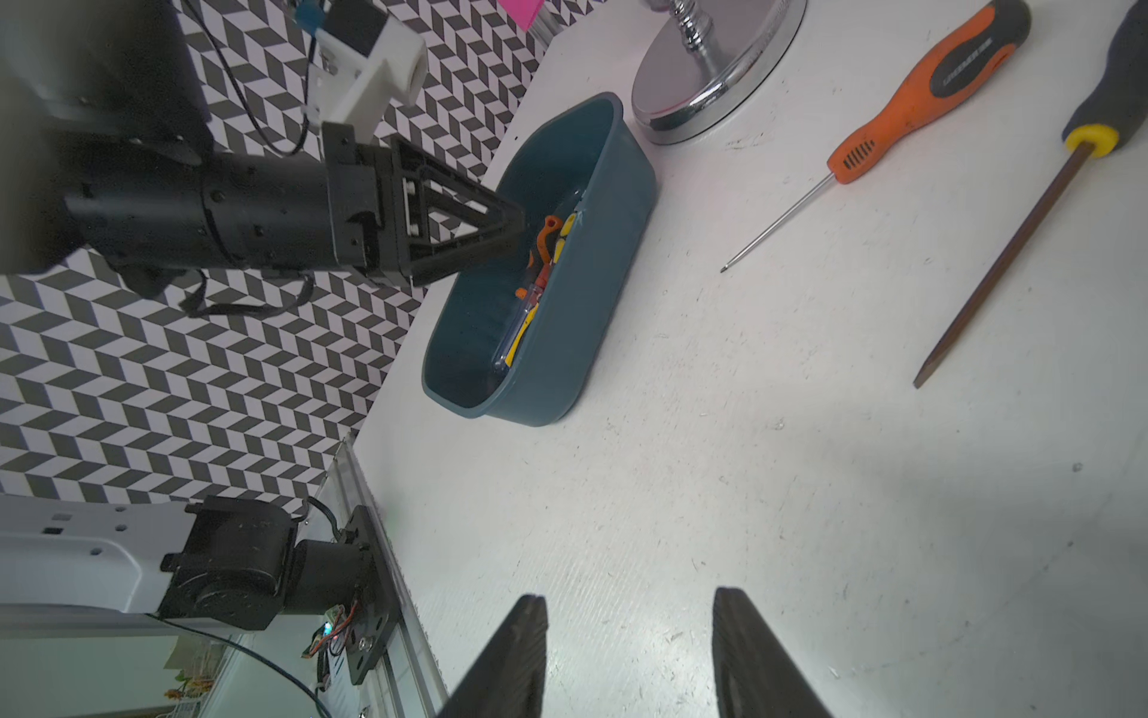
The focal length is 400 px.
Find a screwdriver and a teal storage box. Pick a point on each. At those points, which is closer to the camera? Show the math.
Screwdriver: at (962, 61), depth ~ 16.8 cm
Teal storage box: at (580, 166), depth ~ 36.5 cm
Depths: 16.8 < 36.5
Answer: screwdriver
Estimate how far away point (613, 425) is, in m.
0.25
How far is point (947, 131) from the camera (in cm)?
18.2
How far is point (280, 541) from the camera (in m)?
0.34
